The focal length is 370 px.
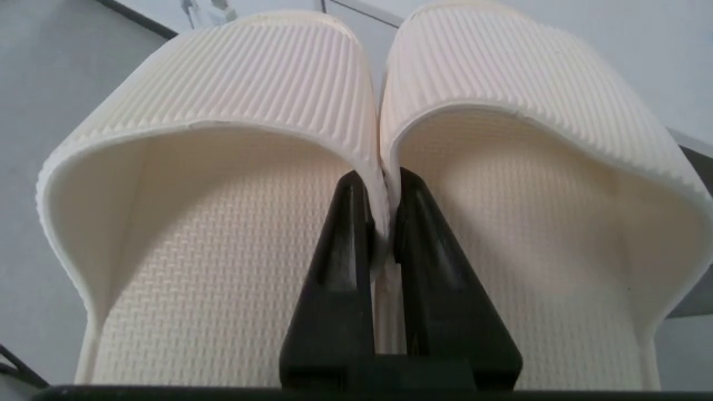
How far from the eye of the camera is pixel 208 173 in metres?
0.20

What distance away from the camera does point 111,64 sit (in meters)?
1.39

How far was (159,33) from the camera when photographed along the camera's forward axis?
1.14m

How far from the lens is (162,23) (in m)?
1.08
